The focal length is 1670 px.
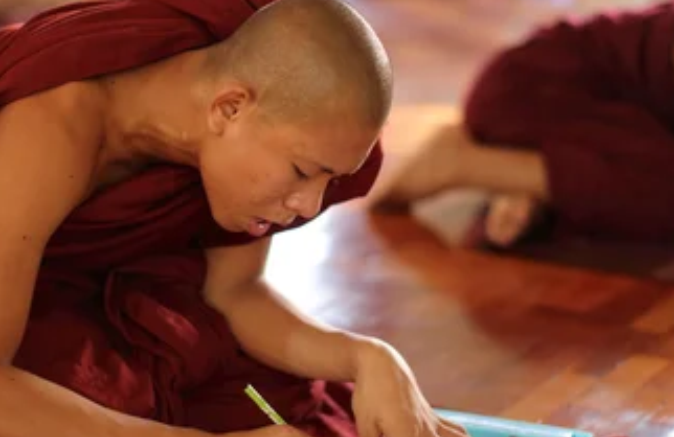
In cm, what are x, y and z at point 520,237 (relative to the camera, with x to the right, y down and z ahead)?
(34, 3, 311)

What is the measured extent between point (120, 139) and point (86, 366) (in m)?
0.26

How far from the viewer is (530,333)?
2.59 metres

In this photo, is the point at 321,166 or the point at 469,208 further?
the point at 469,208

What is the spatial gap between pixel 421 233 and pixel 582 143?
1.17 ft

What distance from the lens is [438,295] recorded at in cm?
279

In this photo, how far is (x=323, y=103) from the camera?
62.4 inches

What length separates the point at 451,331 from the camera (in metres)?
2.59

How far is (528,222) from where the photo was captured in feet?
10.2

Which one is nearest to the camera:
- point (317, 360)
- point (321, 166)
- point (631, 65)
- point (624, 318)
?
point (321, 166)

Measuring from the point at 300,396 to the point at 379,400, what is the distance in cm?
28

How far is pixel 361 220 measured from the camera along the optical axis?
3.31m

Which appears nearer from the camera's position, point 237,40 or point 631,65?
point 237,40

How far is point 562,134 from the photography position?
10.2 feet

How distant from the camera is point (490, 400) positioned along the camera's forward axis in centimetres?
226

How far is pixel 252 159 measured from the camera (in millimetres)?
1639

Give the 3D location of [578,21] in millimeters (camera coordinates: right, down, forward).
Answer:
(474, -386, 3299)

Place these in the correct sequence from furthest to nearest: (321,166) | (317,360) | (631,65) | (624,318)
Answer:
(631,65), (624,318), (317,360), (321,166)

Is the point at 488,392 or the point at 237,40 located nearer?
the point at 237,40

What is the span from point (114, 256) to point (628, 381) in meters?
0.81

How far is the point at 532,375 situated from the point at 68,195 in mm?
905

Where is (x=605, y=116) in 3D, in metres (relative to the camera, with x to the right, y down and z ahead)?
(0.50, -0.19, 3.12)

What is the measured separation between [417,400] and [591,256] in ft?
4.34
